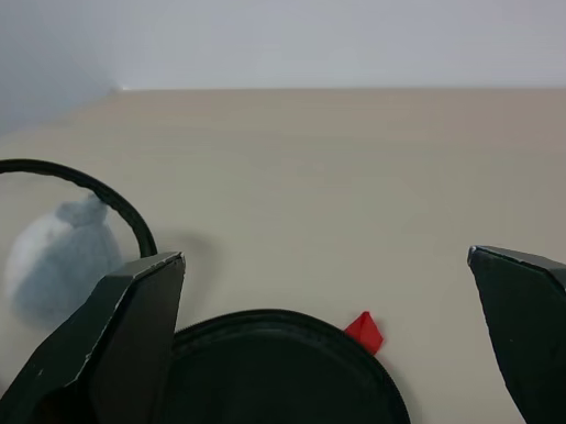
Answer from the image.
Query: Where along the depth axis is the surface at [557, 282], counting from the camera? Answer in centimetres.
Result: 7.2 centimetres.
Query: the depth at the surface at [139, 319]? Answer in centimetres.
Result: 7.2 centimetres.
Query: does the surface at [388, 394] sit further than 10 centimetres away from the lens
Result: Yes.
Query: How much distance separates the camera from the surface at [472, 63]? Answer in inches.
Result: 21.8 inches.
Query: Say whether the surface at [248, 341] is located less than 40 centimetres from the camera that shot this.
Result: Yes.
